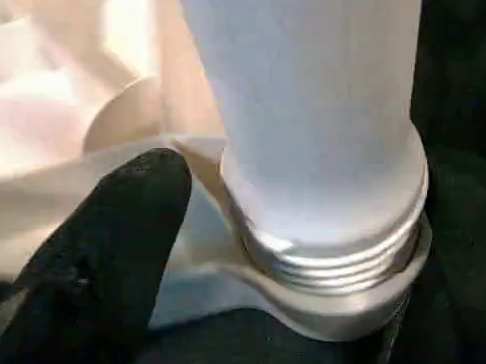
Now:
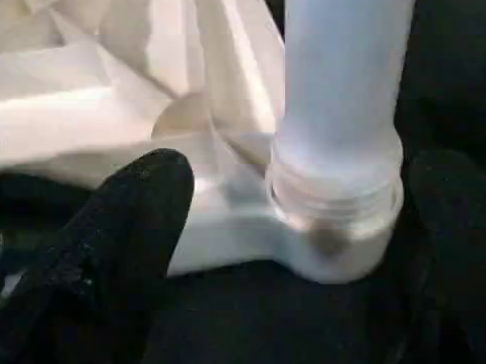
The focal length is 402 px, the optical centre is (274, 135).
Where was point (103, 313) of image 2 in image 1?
on the gripper
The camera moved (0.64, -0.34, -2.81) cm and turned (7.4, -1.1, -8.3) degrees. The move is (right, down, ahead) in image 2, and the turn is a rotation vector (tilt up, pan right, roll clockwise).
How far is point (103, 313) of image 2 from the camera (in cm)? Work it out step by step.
Match in image 1: it moves with the camera, so can't triangulate
Estimated depth ≈ 6.2 cm
